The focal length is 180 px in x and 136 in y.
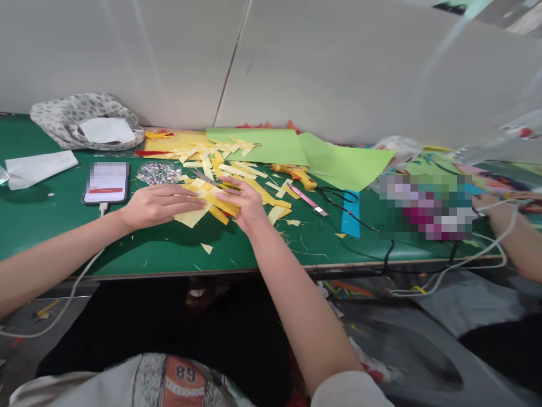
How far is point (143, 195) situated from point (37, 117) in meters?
0.447

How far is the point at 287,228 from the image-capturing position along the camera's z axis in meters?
0.397

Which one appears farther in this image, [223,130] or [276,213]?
[223,130]

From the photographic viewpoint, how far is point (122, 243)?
0.722ft

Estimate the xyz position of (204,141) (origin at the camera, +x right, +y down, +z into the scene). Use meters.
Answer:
(-0.193, -0.252, 0.508)

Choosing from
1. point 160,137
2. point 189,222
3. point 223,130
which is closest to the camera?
point 189,222

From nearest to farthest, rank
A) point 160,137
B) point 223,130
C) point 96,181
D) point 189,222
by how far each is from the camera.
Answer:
1. point 189,222
2. point 96,181
3. point 160,137
4. point 223,130

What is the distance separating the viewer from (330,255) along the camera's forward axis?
0.395m

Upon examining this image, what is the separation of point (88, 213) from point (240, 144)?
47.9 cm

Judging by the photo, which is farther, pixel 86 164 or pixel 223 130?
pixel 223 130

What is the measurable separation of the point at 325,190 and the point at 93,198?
55.8 centimetres

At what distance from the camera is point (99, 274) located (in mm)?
183

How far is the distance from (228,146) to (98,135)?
34.9 cm

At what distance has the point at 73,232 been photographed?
163 mm

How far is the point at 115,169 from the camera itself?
30.3 centimetres

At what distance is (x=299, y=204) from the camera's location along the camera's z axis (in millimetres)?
472

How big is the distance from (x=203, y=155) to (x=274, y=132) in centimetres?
30.6

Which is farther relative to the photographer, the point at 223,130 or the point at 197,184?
the point at 223,130

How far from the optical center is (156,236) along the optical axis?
0.836ft

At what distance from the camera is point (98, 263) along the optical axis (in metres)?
0.187

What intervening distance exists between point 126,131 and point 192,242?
417 mm

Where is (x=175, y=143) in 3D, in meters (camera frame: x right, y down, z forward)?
(-0.266, -0.234, 0.456)

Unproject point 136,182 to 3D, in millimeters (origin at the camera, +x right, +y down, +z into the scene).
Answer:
(-279, -61, 311)
